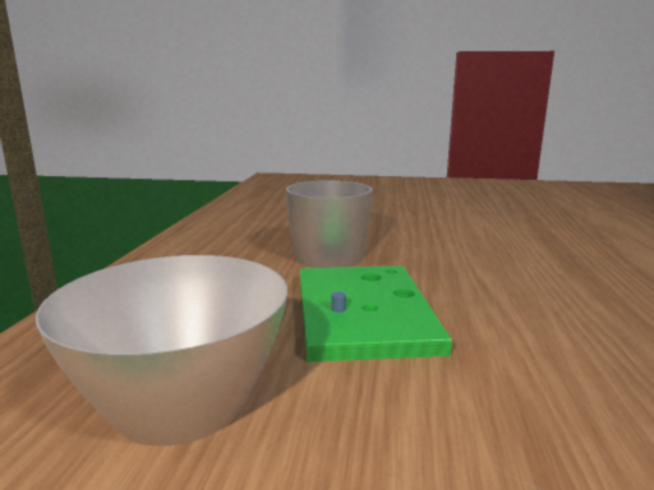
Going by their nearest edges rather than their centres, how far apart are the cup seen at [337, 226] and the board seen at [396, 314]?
about 2.6 cm
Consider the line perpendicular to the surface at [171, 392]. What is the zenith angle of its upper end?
about 70°
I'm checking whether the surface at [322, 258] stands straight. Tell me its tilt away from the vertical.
about 7°
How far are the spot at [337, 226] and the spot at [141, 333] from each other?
about 20.2 cm
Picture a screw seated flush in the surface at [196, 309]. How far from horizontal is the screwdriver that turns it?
about 22°
